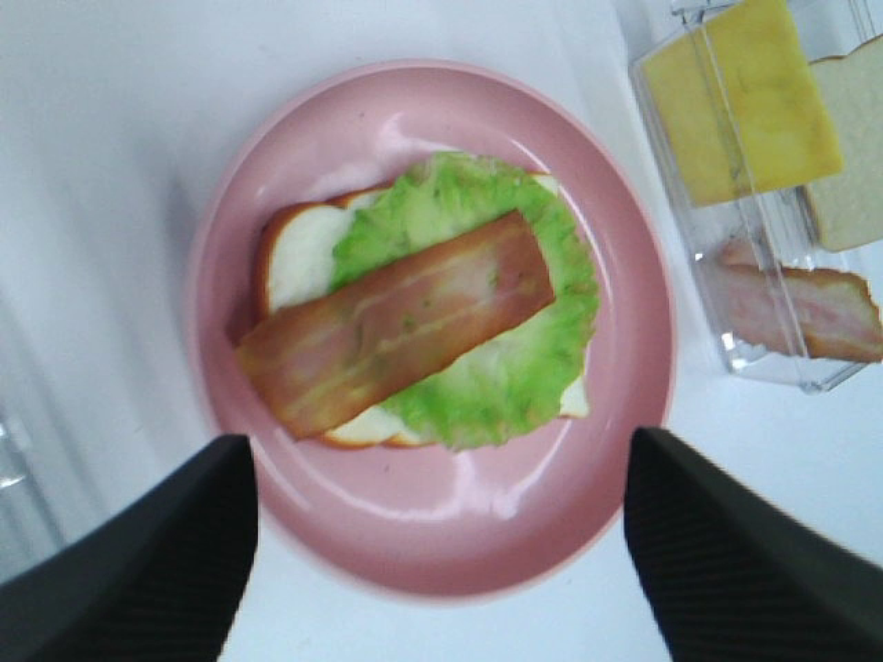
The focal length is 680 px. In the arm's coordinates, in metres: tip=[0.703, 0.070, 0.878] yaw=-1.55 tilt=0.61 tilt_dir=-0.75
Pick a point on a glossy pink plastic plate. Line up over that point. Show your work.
Glossy pink plastic plate: at (455, 530)
Where the gripper would land: (269, 410)
Error right in the picture ≈ 0.082 m
Error up in the picture ≈ -0.053 m
Picture right, in the arm's axes = (cos(yaw), sin(yaw)) = (cos(-1.55), sin(-1.55)) = (0.021, -1.000)
Picture up, in the arm's axes = (-sin(yaw), cos(yaw)) = (1.000, 0.021)
Move = error right * picture right + error up * picture up = 0.082 * (0.021, -1.000) + (-0.053) * (1.000, 0.021) = (-0.051, -0.083) m
Target = tip + move = (0.703, 0.070) + (-0.051, -0.083) = (0.652, -0.013) m
Distance to move = sqrt((-0.051)^2 + (-0.083)^2) = 0.097 m
Lined up before the move (within 0.02 m)? 0.097 >= 0.02, so no
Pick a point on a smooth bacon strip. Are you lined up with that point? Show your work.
Smooth bacon strip: at (402, 322)
Where the gripper would land: (269, 410)
Error right in the picture ≈ 0.044 m
Error up in the picture ≈ 0.031 m
Picture right, in the arm's axes = (cos(yaw), sin(yaw)) = (cos(-1.55), sin(-1.55)) = (0.021, -1.000)
Picture up, in the arm's axes = (-sin(yaw), cos(yaw)) = (1.000, 0.021)
Move = error right * picture right + error up * picture up = 0.044 * (0.021, -1.000) + 0.031 * (1.000, 0.021) = (0.032, -0.043) m
Target = tip + move = (0.703, 0.070) + (0.032, -0.043) = (0.735, 0.027) m
Distance to move = sqrt(0.032^2 + (-0.043)^2) = 0.054 m
Lined up (within 0.02 m)? 0.054 >= 0.02, so no
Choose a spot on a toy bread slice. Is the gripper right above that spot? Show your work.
Toy bread slice: at (297, 254)
Where the gripper would land: (269, 410)
Error right in the picture ≈ 0.008 m
Error up in the picture ≈ 0.054 m
Picture right, in the arm's axes = (cos(yaw), sin(yaw)) = (cos(-1.55), sin(-1.55)) = (0.021, -1.000)
Picture up, in the arm's axes = (-sin(yaw), cos(yaw)) = (1.000, 0.021)
Move = error right * picture right + error up * picture up = 0.008 * (0.021, -1.000) + 0.054 * (1.000, 0.021) = (0.054, -0.007) m
Target = tip + move = (0.703, 0.070) + (0.054, -0.007) = (0.757, 0.063) m
Distance to move = sqrt(0.054^2 + (-0.007)^2) = 0.054 m
Lined up (within 0.02 m)? 0.054 >= 0.02, so no
